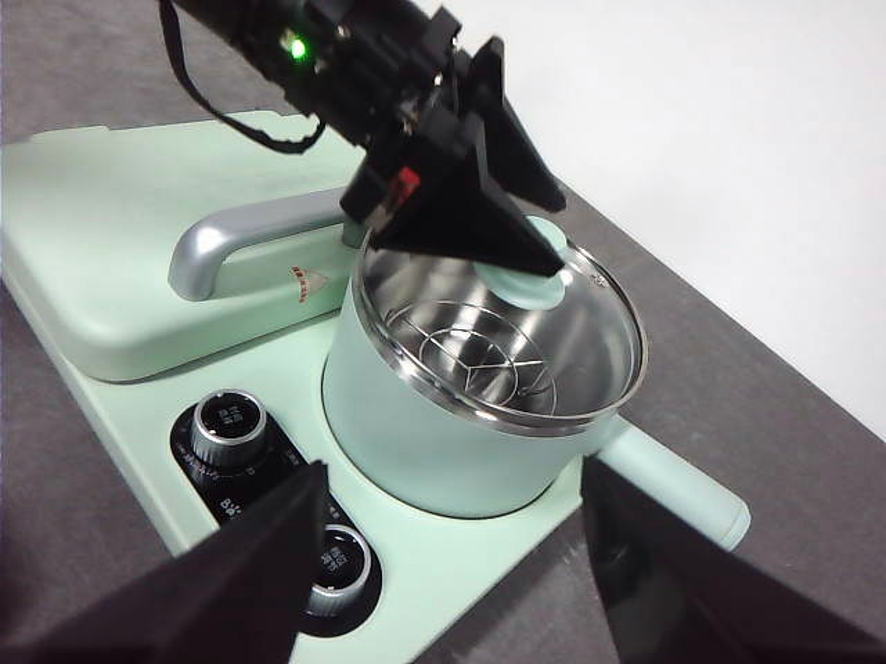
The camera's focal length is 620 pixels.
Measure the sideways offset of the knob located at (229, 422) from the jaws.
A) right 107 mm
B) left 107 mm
B
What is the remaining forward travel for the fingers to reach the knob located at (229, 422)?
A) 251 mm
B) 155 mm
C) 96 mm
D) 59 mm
B
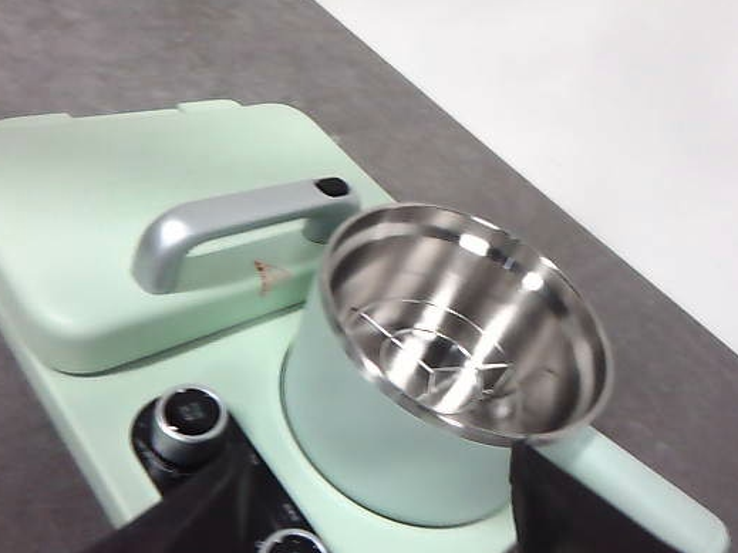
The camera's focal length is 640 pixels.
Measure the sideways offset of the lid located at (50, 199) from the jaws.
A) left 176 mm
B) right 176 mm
A
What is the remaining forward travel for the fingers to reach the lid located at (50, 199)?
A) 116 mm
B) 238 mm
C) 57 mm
B
